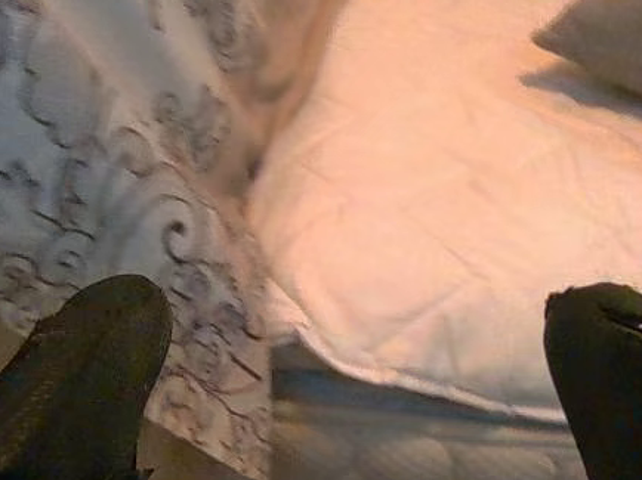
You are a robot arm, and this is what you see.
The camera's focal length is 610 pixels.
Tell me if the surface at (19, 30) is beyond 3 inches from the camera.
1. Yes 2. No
1.
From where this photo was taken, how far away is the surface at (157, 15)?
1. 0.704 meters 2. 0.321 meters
2.
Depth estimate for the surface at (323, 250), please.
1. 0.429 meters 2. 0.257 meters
1.
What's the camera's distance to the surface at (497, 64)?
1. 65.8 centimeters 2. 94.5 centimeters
1.
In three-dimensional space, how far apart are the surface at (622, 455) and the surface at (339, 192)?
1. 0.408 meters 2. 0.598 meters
1.
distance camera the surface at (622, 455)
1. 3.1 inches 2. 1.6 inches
1.
